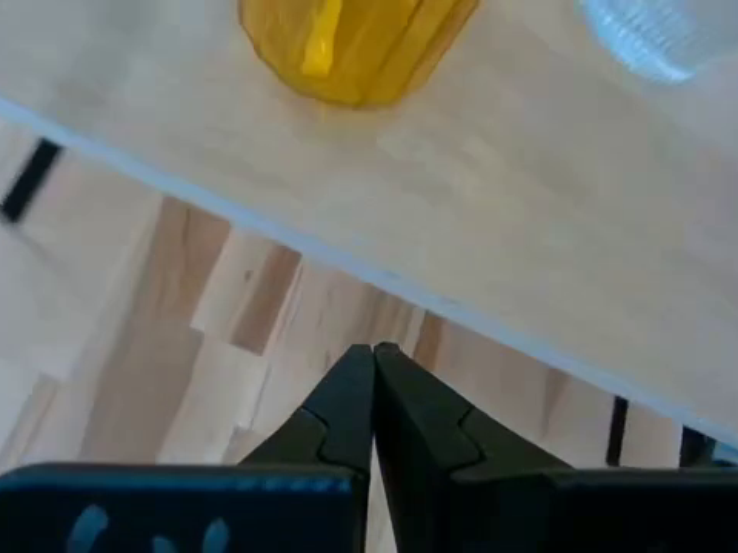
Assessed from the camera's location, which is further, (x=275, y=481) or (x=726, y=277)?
(x=726, y=277)

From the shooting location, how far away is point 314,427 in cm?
6.6

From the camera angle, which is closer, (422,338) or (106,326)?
(106,326)

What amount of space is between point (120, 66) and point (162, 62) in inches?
0.46

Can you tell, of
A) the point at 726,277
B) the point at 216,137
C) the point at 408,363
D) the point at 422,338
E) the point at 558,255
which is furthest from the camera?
the point at 422,338

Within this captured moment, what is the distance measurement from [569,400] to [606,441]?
0.136ft

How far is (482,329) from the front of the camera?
169mm

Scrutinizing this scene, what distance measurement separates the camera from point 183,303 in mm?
266

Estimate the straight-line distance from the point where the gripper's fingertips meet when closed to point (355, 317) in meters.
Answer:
0.195

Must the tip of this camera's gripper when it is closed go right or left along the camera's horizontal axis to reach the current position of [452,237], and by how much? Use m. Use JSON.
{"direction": "right", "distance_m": 0.026}

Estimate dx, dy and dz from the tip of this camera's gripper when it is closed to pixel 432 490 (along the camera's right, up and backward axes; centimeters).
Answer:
(0.7, -0.8, 4.5)

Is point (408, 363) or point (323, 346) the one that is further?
point (323, 346)

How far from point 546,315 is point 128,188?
0.735ft

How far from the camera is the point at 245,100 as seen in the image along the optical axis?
0.147 meters

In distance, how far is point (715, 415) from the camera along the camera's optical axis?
0.198 m

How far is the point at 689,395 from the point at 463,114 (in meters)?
0.135

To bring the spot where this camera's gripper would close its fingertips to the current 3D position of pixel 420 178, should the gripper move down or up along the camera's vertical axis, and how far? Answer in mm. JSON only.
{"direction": "up", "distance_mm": 52}

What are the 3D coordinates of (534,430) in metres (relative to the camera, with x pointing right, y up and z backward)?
(0.109, -0.103, -0.338)

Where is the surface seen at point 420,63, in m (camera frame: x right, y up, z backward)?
(0.015, 0.061, -0.145)

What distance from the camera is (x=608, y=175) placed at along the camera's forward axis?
0.202 meters

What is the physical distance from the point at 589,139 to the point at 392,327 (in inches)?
6.22

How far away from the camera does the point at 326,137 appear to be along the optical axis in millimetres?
155

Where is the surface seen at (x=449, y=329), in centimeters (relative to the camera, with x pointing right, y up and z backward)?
(5.2, -3.4, -32.9)

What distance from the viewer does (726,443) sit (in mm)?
203

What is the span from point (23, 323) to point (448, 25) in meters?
0.235

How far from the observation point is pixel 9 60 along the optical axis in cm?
12.3

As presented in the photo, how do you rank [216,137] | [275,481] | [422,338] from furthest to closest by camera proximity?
[422,338] > [216,137] > [275,481]
